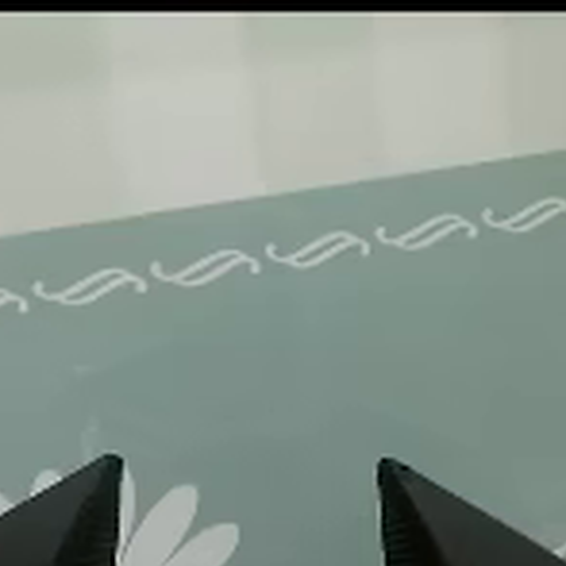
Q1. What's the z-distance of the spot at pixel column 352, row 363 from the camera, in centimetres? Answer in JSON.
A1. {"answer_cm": 29.0}

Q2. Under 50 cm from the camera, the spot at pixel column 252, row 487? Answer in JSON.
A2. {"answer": true}

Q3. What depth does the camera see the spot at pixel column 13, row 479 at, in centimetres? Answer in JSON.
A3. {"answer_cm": 27.4}

